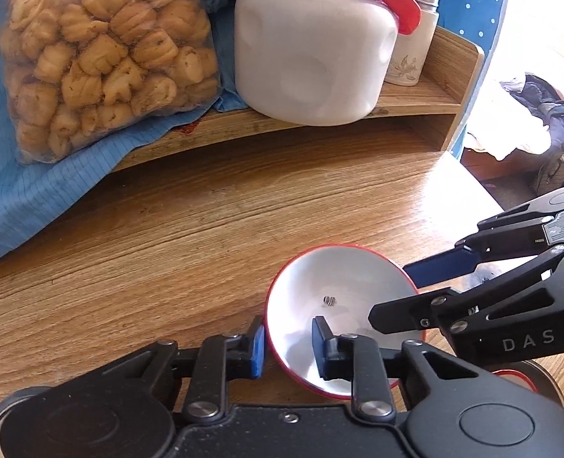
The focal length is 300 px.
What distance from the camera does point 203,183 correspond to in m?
0.26

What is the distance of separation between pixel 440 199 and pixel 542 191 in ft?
6.41

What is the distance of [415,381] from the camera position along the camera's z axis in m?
0.07

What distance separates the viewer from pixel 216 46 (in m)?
0.19

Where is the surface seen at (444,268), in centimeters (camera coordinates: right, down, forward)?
(10.2, 2.3, 16.5)

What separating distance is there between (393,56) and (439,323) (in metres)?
0.25

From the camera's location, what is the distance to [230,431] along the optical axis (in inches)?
1.97

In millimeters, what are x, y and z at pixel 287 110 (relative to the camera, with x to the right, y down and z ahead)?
(3, -80, 189)

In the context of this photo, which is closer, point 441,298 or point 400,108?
point 441,298

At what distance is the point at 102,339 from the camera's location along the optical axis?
6.54 inches

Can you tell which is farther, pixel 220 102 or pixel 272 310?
pixel 220 102

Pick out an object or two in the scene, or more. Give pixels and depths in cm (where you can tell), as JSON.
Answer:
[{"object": "raised wooden shelf", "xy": [405, 98], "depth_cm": 25.4}, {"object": "wooden table", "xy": [175, 232], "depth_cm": 22.6}, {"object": "red handle", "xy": [399, 4]}, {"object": "blue cloth", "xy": [21, 193]}, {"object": "white jar", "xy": [410, 46], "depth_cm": 23.3}]

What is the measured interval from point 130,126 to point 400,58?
0.828 ft

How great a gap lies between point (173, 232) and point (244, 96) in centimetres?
11.8

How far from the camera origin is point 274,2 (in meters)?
0.14

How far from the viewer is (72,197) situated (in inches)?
6.86

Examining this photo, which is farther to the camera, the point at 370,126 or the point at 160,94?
the point at 370,126

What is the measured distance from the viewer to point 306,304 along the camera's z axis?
0.550 ft
